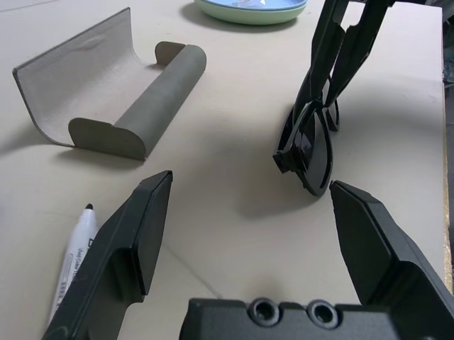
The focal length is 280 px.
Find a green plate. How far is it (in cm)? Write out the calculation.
Position in the image: (241, 15)
Endpoints: (205, 12), (300, 12)
Apparent size = 300 − 205 = 95 px
Actual size ≈ 14.8 cm
Distance = focal length × actual size / apparent size = 280 × 14.8 / 95 = 43.6 cm
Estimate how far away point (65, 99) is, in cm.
22.4
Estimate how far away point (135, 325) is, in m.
0.125
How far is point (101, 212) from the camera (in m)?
0.169
